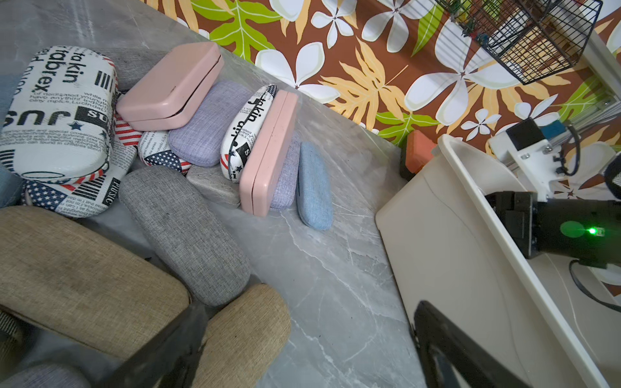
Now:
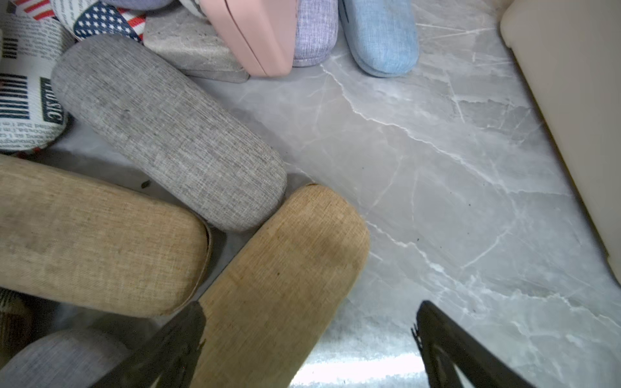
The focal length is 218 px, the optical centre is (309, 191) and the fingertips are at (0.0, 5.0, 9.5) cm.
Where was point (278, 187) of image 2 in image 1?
[245, 280]
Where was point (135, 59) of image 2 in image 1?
[181, 186]
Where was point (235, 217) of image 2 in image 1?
[215, 294]
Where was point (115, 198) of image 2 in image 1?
[143, 265]
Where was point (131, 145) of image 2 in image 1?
[164, 235]
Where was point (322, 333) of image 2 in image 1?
[253, 386]
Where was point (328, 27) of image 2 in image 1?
[289, 197]
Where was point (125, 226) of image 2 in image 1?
[145, 286]
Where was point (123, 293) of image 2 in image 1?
[124, 335]
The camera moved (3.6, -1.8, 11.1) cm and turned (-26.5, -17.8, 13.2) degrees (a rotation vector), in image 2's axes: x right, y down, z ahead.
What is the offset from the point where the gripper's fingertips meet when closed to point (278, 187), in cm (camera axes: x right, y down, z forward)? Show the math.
In image 1: (245, 280)
Lens distortion: small
Corrected for the turn = (245, 280) rotated by (26.5, 17.8, -13.2) degrees = (326, 177)
Shift in x = 326 − 278 = 48 px
Pixels from centre = 326 − 309 = 17 px
Depth = (focal length × move right − pixels from centre × move ahead) / shift = (218 × 3.6 − 17 × 11.1) / 48 = (784.8 − 188.7) / 48 = 596.1 / 48 = 12.4 cm
Right of the camera = (x − centre x) × depth / focal length = (278 − 309) × 12.4 / 218 = -1.8 cm
Down from the camera = (y − centre y) × depth / focal length = (187 − 191) × 12.4 / 218 = -0.2 cm
From the fingertips = (right, down, depth) − fingertips = (-1.8, -0.2, 12.4) − (0.0, 5.0, 9.5) = (-1.8, -5.2, 2.9) cm
Between the fingers? no
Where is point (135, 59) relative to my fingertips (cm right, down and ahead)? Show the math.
In image 1: (181, 186)
Lens distortion: small
Corrected for the turn = (181, 186) rotated by (26.5, 17.8, -13.2) degrees = (244, 107)
Shift in x = 244 − 135 = 109 px
Pixels from centre = 244 − 309 = -65 px
Depth = (focal length × move right − pixels from centre × move ahead) / shift = (218 × 3.6 − (-65) × 11.1) / 109 = (784.8 − (-721.5)) / 109 = 1506.3 / 109 = 13.8 cm
Right of the camera ≈ -11.0 cm
Down from the camera ≈ -7.8 cm
From the fingertips = (right, down, depth) − fingertips = (-11.0, -7.8, 13.8) − (0.0, 5.0, 9.5) = (-11.0, -12.8, 4.3) cm
Between the fingers? no
